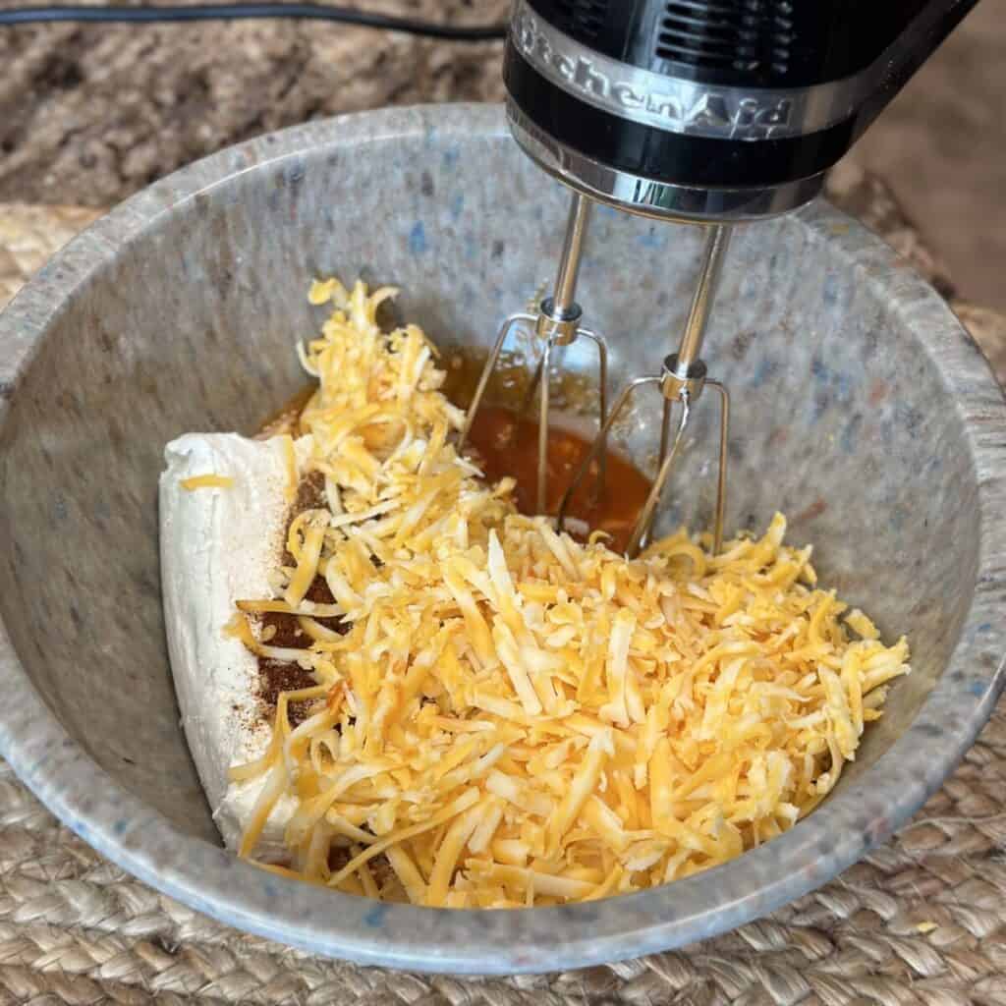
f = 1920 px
Question: Estimate the camera's range to the cream cheese block at pixel <205, 599>.
1) 50 cm
2) 25 cm
3) 35 cm
Answer: 1

Question: Compare the depth of the hot sauce at pixel <564, 458> and the shredded cheese at pixel <531, 667>. Which is farther?
1) the hot sauce
2) the shredded cheese
Answer: 1

Question: Tell me: the surface at <783, 32> or the surface at <353, 469>, which is nearer the camera?
1) the surface at <353, 469>
2) the surface at <783, 32>
Answer: 2

Question: Work out whether the surface at <470, 118> or the surface at <55, 101> is the more distant one.
1) the surface at <55, 101>
2) the surface at <470, 118>
Answer: 1

